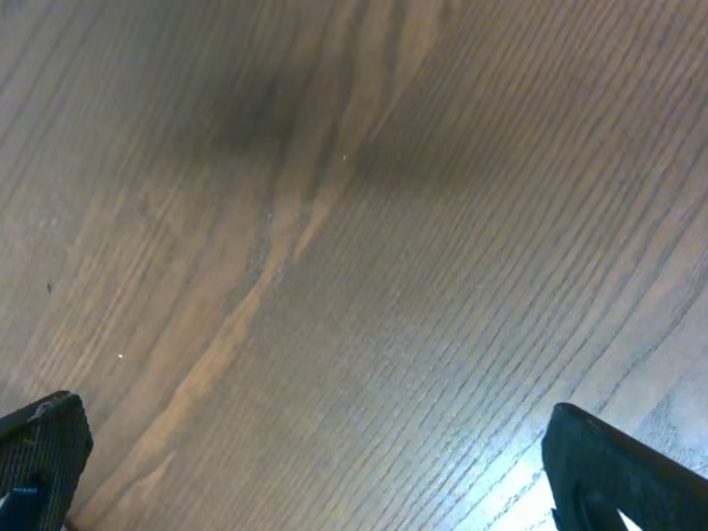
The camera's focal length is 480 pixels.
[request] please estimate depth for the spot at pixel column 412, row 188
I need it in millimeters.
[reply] Roughly 253mm from the viewpoint.
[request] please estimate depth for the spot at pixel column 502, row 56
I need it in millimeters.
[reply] Roughly 242mm from the viewpoint.
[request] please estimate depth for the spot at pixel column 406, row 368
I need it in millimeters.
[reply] Roughly 256mm from the viewpoint.
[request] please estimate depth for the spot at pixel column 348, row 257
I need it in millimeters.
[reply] Roughly 261mm from the viewpoint.
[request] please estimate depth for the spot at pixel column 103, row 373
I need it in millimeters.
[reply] Roughly 299mm from the viewpoint.
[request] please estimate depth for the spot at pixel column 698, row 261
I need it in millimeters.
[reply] Roughly 227mm from the viewpoint.
